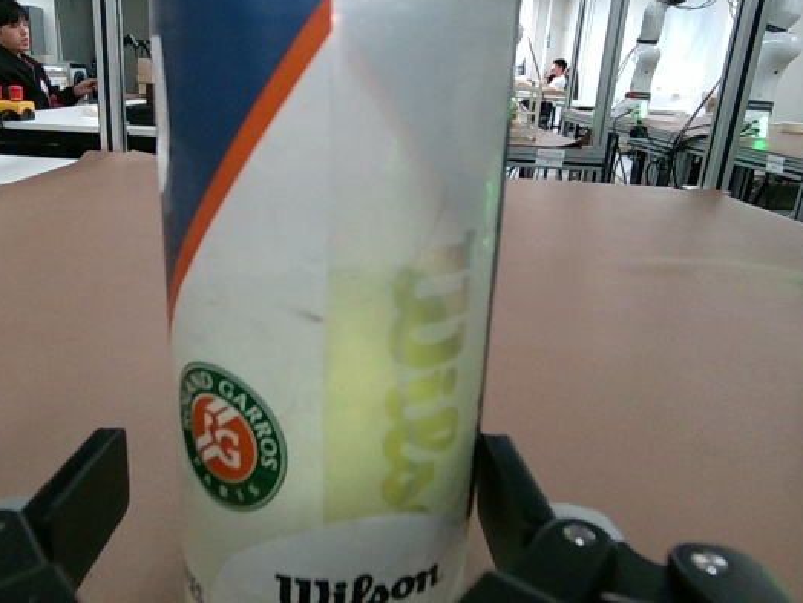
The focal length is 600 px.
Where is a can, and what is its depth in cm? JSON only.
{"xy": [336, 250], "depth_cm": 9.2}
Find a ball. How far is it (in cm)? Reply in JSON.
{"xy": [383, 387], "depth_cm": 10.1}
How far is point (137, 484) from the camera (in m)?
0.271
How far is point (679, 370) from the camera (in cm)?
40.5
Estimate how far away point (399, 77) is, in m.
0.086
